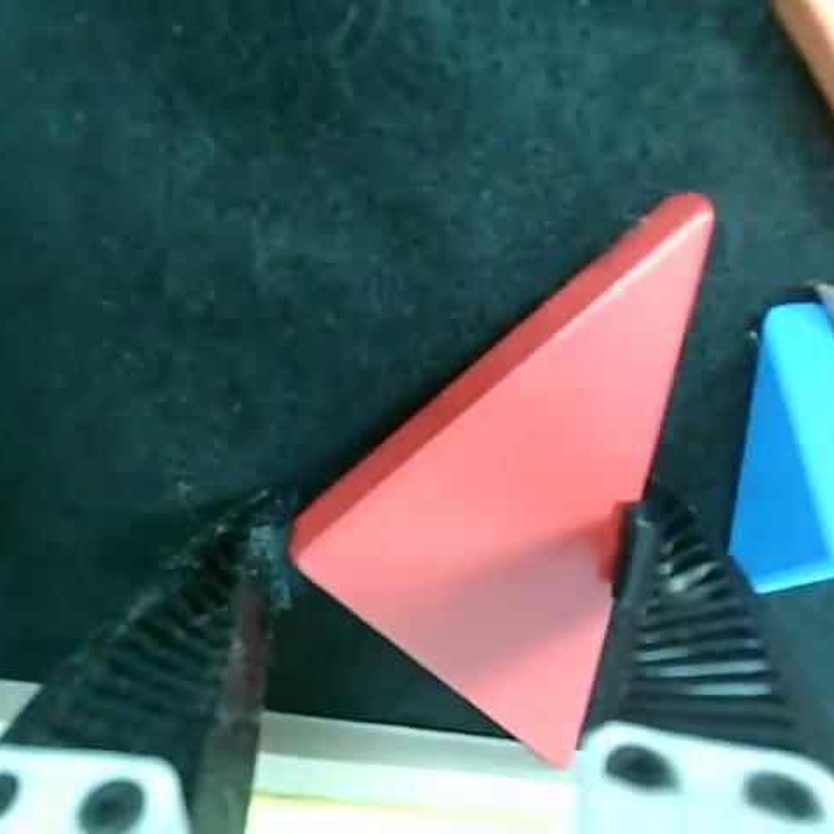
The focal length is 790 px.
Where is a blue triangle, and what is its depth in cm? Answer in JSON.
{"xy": [808, 451], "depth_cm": 11.5}
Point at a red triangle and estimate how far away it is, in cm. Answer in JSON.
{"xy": [521, 504], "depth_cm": 11.6}
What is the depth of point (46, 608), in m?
0.13
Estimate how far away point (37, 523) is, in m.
0.12
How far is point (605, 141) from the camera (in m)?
0.10
